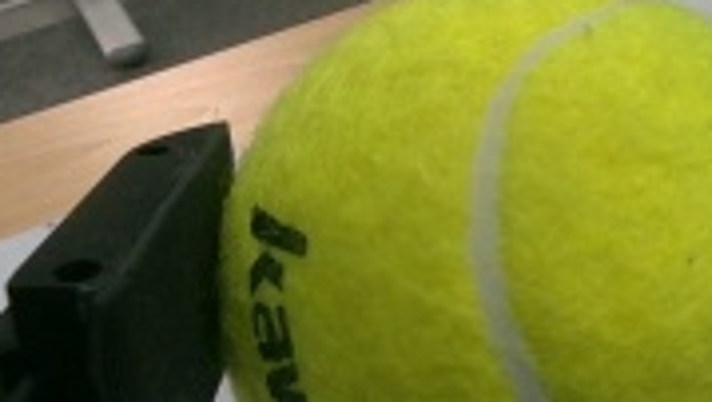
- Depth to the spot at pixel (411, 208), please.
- 0.079 metres
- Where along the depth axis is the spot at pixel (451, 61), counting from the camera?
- 0.083 metres
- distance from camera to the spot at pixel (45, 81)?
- 1.525 metres
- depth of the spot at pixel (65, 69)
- 1.547 metres
